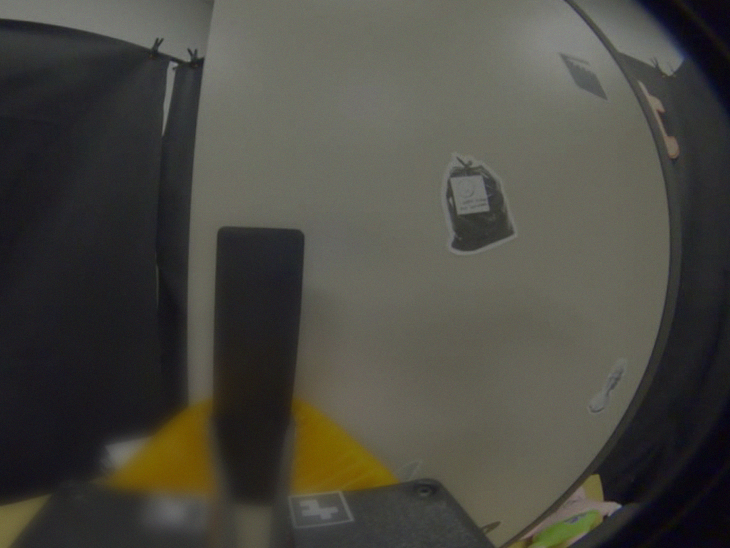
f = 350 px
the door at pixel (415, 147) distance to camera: 6 in
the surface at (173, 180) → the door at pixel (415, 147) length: 23 in
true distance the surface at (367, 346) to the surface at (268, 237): 3 in
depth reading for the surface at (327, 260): 6 in
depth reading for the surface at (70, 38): 12 in
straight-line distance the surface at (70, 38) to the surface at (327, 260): 29 in
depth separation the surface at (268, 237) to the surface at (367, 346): 2 in
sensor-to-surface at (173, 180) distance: 22 in
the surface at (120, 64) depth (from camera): 17 in
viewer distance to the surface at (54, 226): 15 in
